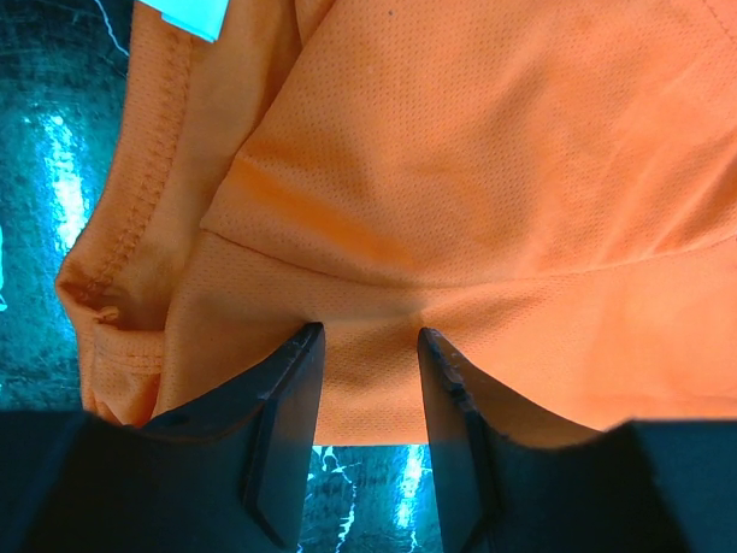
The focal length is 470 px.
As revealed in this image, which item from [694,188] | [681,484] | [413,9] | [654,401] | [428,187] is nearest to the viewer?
[681,484]

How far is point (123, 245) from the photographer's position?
0.400 feet

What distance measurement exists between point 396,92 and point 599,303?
0.374 feet

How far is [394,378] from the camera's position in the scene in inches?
6.15

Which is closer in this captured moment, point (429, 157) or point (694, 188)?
point (429, 157)

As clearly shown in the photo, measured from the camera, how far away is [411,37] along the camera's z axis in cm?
11.6

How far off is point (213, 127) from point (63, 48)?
0.034 metres

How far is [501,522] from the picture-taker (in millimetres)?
61

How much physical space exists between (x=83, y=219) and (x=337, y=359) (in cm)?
8.0

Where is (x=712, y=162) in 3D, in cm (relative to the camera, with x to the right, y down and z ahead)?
(12.1, -4.0, 16.1)

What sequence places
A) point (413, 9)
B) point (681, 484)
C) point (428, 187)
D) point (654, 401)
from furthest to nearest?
point (654, 401)
point (428, 187)
point (413, 9)
point (681, 484)

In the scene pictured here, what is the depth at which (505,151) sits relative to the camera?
0.137m

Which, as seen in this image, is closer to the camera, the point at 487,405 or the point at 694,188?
the point at 487,405

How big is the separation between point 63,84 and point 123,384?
78 millimetres

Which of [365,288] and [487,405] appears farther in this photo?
[365,288]

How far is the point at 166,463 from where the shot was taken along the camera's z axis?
0.149 feet

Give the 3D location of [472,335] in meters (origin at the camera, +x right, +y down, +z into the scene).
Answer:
(0.036, 0.020, 0.159)

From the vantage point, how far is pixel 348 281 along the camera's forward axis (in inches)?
5.46

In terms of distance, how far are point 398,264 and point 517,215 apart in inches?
1.60

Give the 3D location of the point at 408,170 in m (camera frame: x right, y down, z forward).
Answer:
(0.011, -0.029, 0.131)

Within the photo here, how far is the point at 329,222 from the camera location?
5.09 inches

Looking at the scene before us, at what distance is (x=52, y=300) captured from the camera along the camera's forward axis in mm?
124

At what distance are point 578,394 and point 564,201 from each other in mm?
92
